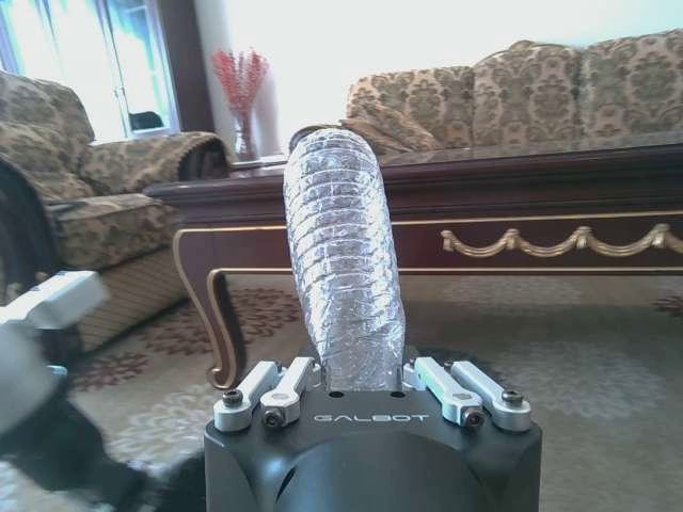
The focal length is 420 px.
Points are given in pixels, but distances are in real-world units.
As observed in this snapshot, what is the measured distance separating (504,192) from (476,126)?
1790mm

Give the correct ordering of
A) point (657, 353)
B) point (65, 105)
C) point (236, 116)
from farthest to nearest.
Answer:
1. point (236, 116)
2. point (65, 105)
3. point (657, 353)

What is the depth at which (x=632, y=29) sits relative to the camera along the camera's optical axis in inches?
87.07

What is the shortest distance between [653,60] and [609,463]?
2098 millimetres

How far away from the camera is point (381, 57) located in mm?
2653

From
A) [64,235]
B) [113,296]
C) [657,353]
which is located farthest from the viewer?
[113,296]

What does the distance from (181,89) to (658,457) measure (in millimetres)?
3031

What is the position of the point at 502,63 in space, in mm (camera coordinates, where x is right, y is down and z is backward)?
(894, -1052, -2234)

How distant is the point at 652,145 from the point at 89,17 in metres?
3.424

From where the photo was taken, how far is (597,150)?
624mm

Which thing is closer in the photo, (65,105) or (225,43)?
(65,105)

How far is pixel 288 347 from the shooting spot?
121.2 cm

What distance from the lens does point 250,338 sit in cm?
129.0

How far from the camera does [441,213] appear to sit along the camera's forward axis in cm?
73.8

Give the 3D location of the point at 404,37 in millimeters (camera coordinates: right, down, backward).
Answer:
(427, -1373, -2580)

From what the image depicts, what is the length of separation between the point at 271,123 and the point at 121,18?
1.179 metres

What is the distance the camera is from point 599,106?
6.786 ft

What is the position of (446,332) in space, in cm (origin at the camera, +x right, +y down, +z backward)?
(31.9, 21.4, -120.6)

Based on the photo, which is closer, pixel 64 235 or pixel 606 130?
pixel 64 235

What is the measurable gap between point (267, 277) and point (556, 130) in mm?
1662

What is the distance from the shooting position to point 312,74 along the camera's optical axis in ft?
9.251

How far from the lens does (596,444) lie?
72.6 cm

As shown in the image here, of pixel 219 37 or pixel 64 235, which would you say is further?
pixel 219 37
